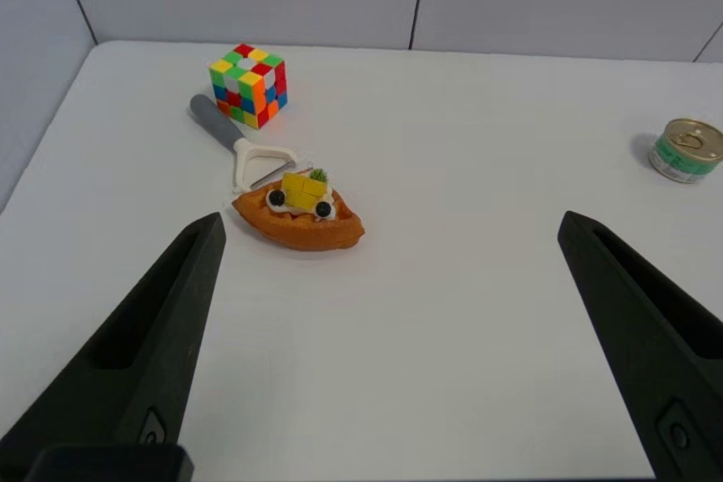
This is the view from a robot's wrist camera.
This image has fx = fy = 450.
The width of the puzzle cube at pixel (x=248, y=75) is 85mm.
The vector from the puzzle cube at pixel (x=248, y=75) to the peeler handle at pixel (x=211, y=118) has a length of 60mm.
